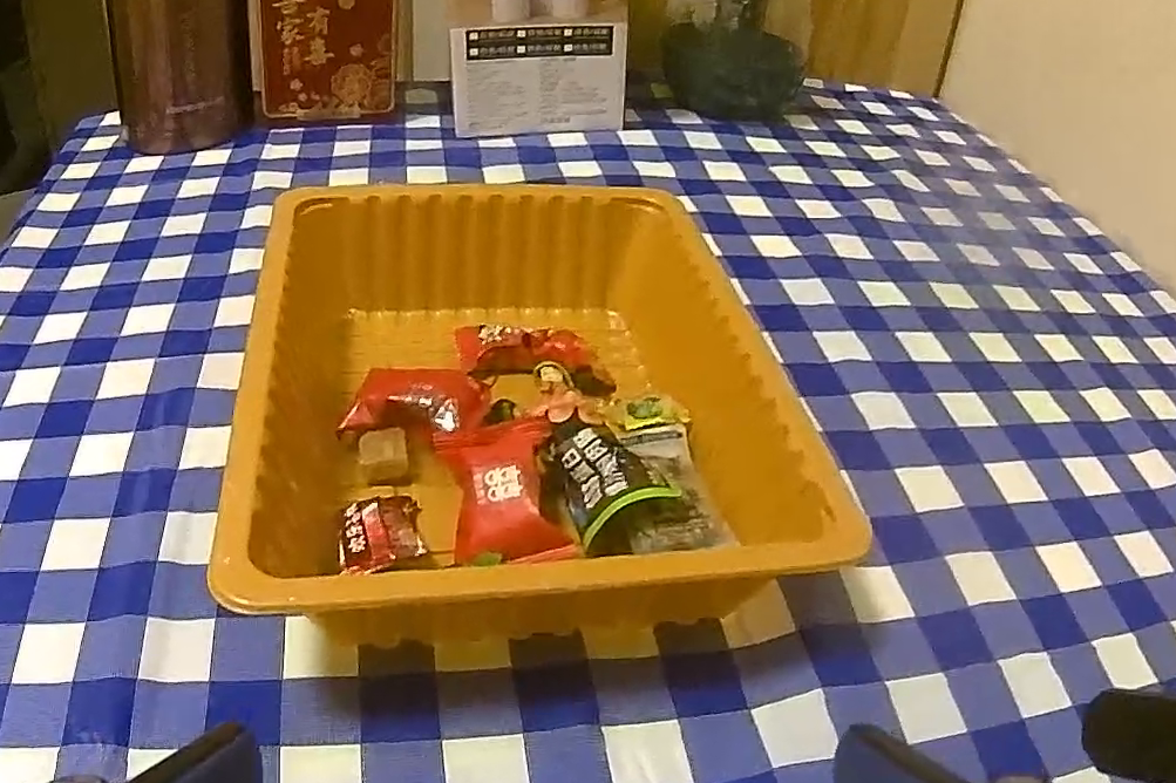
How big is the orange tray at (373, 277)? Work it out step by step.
Physical span ≈ 21.8 cm
Opposite edges: (233, 418), (803, 404)
Apparent span = √((803 - 233)² + (418 - 404)²) = 570 px
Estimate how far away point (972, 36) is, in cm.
73.6
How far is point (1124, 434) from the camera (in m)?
0.433
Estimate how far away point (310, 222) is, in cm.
42.2
